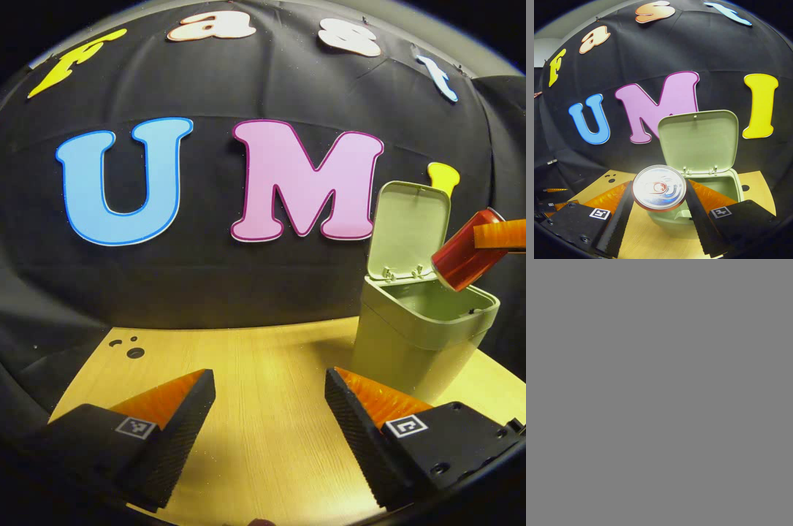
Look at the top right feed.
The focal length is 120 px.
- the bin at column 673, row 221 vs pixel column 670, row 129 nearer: The bin at column 673, row 221.
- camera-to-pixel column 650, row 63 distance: 0.379 m.
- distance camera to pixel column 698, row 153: 0.283 m.
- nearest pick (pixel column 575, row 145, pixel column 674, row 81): Pixel column 674, row 81.
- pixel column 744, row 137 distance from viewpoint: 0.400 m.
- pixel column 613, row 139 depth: 0.590 m.
